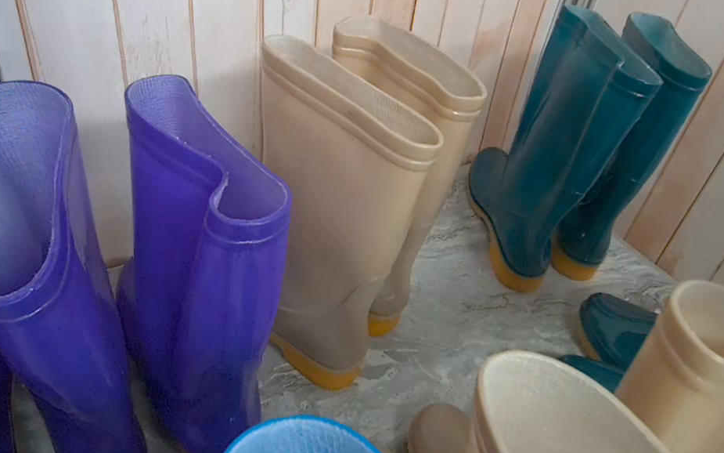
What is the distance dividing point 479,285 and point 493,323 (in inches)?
2.04

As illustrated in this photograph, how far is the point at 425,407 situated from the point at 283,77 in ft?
0.937

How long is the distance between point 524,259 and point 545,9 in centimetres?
36.8

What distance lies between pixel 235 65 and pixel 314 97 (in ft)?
0.732

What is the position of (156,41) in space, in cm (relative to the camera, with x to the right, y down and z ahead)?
(-19.4, -16.4, 48.6)

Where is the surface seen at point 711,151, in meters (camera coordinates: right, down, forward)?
(0.445, -0.091, 0.676)

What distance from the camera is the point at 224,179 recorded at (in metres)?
0.267

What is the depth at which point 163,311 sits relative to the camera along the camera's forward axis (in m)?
0.332

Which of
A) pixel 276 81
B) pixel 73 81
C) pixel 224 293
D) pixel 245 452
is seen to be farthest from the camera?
pixel 73 81

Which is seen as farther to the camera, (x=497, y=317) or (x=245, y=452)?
(x=497, y=317)

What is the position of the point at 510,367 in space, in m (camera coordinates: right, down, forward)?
(0.058, 0.051, 0.209)

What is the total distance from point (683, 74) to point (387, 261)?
12.84 inches

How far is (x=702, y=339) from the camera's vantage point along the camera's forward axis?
0.802ft

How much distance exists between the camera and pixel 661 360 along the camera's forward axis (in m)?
0.240

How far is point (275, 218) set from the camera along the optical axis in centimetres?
25.2

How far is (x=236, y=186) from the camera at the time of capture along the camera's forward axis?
276 millimetres

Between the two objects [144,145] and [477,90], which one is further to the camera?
[477,90]

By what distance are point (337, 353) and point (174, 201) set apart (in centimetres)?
21.3

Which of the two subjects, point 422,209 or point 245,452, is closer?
point 245,452

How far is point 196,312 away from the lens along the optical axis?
29.0 centimetres

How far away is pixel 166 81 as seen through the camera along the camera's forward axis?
0.334m

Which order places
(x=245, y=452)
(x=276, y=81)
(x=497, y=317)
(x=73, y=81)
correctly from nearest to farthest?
(x=245, y=452) → (x=276, y=81) → (x=73, y=81) → (x=497, y=317)

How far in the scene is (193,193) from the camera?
0.292 meters
